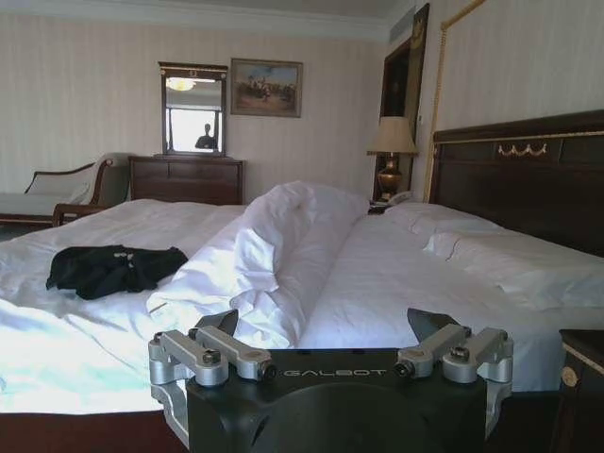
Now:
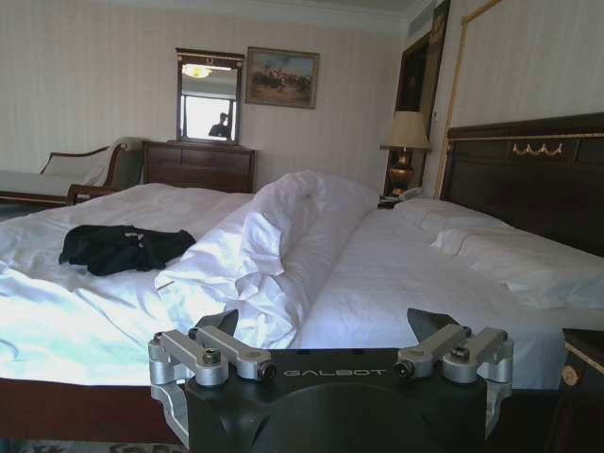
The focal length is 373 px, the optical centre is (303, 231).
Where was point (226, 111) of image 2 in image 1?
[211, 123]
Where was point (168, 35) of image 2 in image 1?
[150, 49]
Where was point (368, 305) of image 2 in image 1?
[365, 315]
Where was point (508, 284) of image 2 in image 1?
[502, 286]
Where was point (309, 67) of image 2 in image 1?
[292, 76]
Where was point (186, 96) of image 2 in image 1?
[171, 109]
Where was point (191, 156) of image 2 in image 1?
[178, 169]
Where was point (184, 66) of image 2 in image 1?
[168, 80]
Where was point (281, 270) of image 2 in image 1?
[276, 286]
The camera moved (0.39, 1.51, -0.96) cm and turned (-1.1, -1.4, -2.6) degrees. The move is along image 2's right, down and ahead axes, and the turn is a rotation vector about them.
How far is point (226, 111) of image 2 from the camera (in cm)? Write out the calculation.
Same point in image 1: (211, 123)
Lens distortion: small
Without the rotation = (211, 123) rotated by (1.1, 1.4, 2.6) degrees = (225, 112)
Disparity in x = 225 − 226 = -1 px, too small to triangulate
Depth by eye ≈ 419.7 cm
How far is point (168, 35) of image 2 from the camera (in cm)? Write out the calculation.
Same point in image 1: (150, 49)
Lens distortion: small
Without the rotation = (150, 49) rotated by (1.1, 1.4, 2.6) degrees = (168, 35)
Disparity in x = 168 − 168 = 0 px, too small to triangulate
Depth by eye ≈ 400.4 cm
